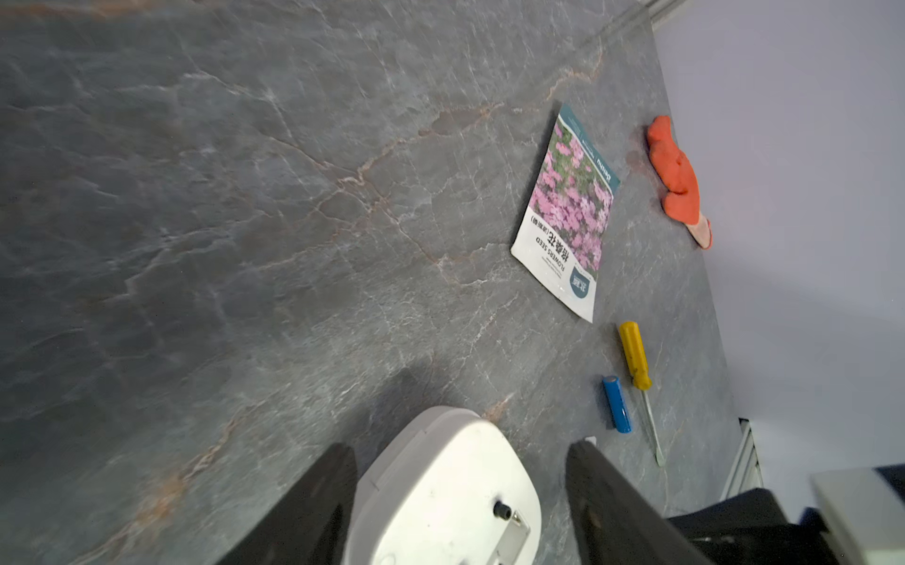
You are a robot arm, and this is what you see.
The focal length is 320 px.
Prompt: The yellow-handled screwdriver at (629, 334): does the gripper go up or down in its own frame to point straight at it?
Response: In the gripper's own frame, the vertical direction toward the yellow-handled screwdriver at (629, 334) is down.

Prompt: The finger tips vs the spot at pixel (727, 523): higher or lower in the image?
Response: The finger tips are higher in the image.

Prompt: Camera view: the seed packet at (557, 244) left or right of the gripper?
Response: Right, I think.

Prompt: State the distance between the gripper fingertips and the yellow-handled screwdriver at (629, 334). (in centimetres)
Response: roughly 28.1 cm

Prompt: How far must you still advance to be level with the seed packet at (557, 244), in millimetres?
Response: The seed packet at (557, 244): 191 mm.

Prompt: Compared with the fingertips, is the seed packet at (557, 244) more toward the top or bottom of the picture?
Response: The seed packet at (557, 244) is nearer the top of the picture than the fingertips.

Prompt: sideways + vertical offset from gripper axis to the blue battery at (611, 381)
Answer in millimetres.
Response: The sideways and vertical offset from the gripper's axis to the blue battery at (611, 381) is 142 mm right and 123 mm down.

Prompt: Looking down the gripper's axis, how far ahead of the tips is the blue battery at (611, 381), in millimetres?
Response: 158 mm or so.

